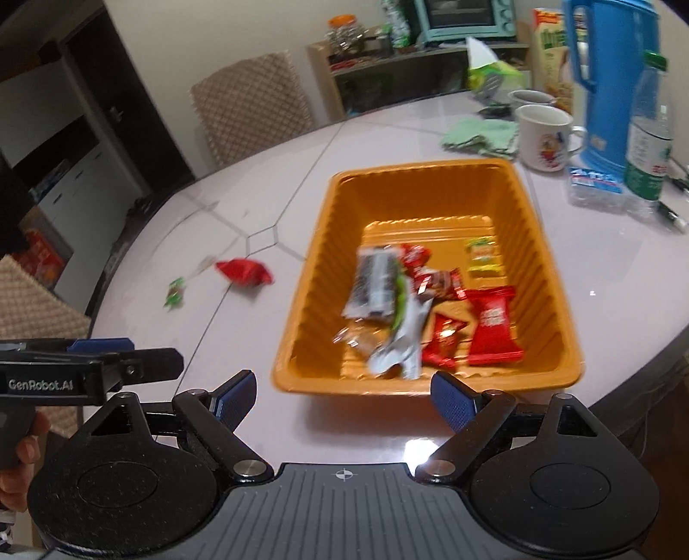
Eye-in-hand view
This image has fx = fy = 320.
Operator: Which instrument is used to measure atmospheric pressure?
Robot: A barometer is used to measure atmospheric pressure.
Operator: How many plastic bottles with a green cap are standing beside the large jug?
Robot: There is one such bottle.
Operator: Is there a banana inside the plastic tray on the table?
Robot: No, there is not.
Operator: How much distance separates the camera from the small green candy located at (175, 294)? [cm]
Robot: 41.1 cm
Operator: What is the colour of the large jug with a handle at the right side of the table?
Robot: Blue.
